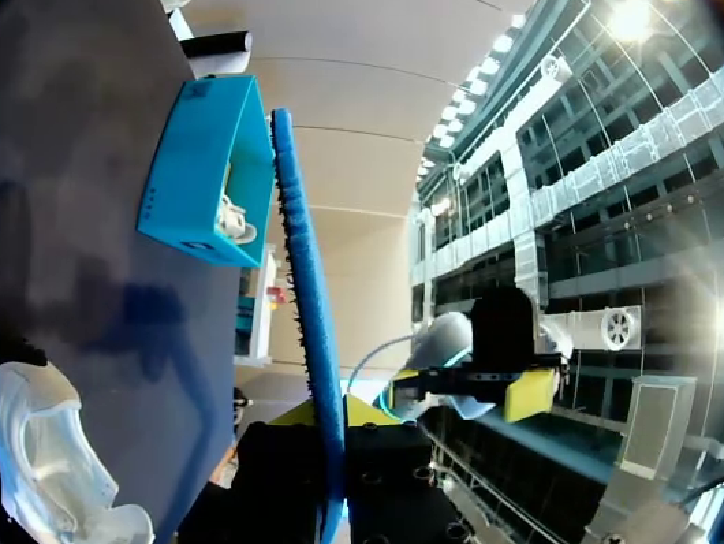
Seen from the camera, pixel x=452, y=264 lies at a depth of 680 centimeters.
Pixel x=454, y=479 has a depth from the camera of 534 centimeters.
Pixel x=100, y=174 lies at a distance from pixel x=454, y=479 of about 762 centimeters.
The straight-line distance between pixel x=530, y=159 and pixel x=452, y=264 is 314 centimeters.
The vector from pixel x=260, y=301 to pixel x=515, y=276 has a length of 474 centimeters.
